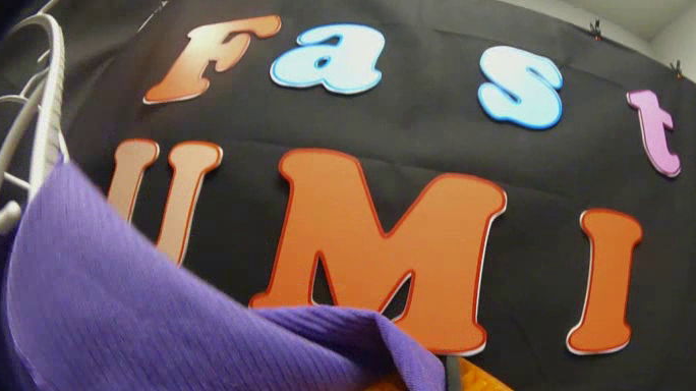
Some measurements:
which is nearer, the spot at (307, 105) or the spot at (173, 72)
The spot at (307, 105).

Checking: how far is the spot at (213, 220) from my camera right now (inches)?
20.8 inches.

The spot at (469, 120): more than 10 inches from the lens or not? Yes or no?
Yes.

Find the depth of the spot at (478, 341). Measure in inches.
16.1 inches.

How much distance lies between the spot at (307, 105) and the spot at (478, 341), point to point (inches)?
21.5 inches.

